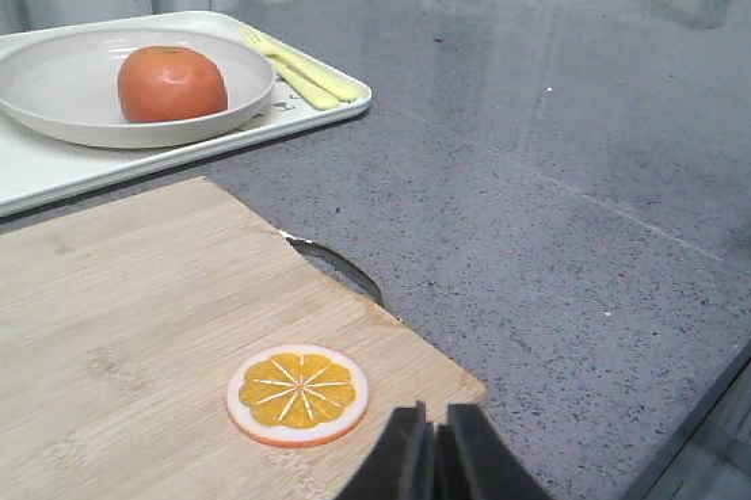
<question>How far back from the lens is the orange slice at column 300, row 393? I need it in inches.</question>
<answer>Around 11.0 inches</answer>
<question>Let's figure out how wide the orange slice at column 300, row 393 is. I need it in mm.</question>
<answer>Around 58 millimeters</answer>
